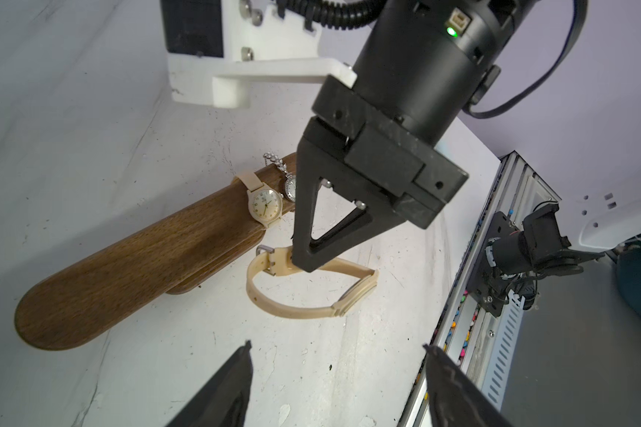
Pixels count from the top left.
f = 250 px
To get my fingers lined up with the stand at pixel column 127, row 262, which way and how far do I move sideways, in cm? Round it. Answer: 16 centimeters to the left
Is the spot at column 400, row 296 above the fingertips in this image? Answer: Yes
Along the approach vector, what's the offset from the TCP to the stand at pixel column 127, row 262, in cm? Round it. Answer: Roughly 9 centimeters
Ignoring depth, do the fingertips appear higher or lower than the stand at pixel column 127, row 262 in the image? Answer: Lower
